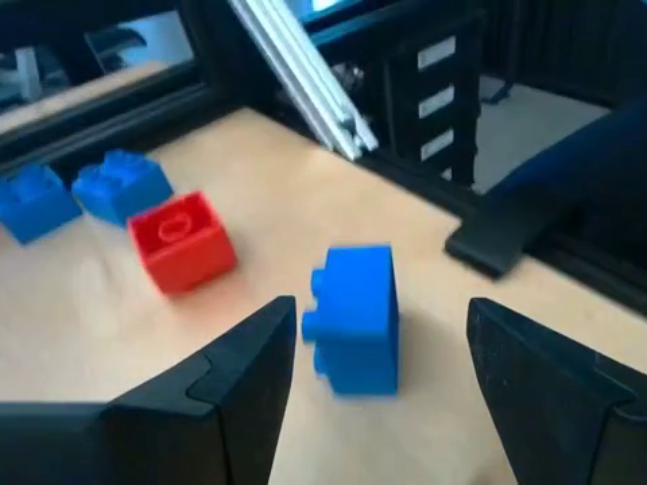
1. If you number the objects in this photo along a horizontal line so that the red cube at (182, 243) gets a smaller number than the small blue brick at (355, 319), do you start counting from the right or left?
left
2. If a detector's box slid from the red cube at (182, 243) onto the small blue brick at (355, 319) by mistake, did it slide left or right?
right
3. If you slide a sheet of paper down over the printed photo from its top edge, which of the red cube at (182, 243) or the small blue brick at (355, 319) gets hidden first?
the red cube
